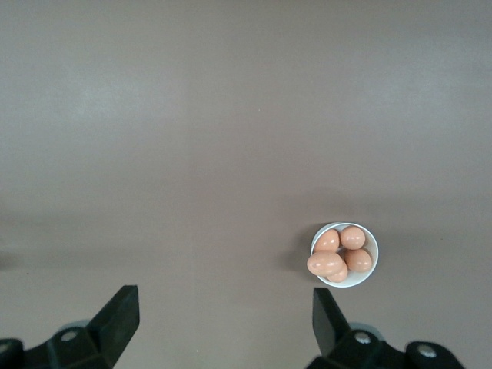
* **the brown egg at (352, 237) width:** 0.041 m
